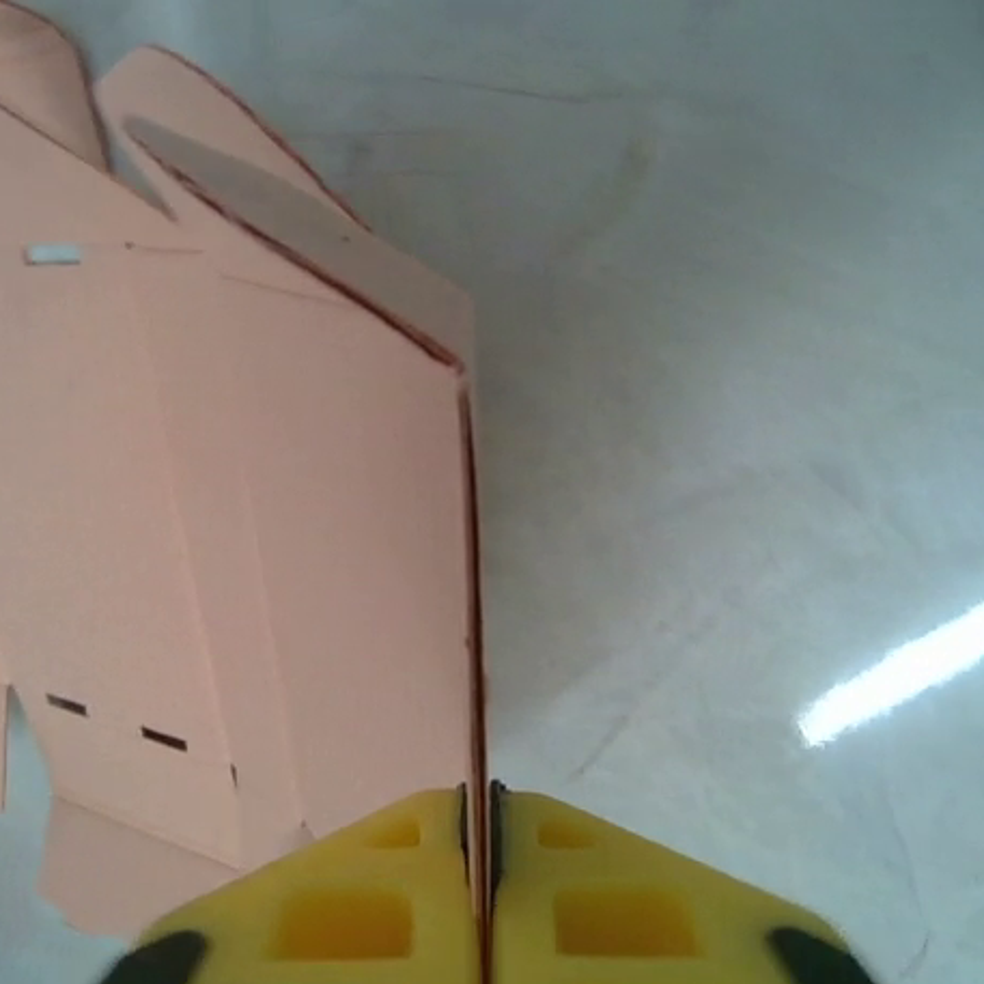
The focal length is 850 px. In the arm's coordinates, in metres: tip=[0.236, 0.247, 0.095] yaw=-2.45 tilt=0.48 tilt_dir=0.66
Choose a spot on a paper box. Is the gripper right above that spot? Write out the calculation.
Paper box: pixel (222, 539)
Where the gripper would land: (689, 527)
Gap right in the image ~ -0.112 m
Gap up in the image ~ -0.022 m
Image right, in the arm's axes = (cos(yaw), sin(yaw)) = (cos(-2.45), sin(-2.45)) = (-0.770, -0.638)
Image up, in the arm's axes = (-sin(yaw), cos(yaw)) = (0.638, -0.770)
Move = gap right * image right + gap up * image up = -0.112 * (-0.770, -0.638) + (-0.022) * (0.638, -0.770) = (0.072, 0.088) m
New position = tip + move = (0.236, 0.247) + (0.072, 0.088) = (0.308, 0.335) m
Distance to move = sqrt(0.072**2 + 0.088**2) = 0.114 m
Lined up (within 0.02 m)? 0.114 >= 0.02, so no
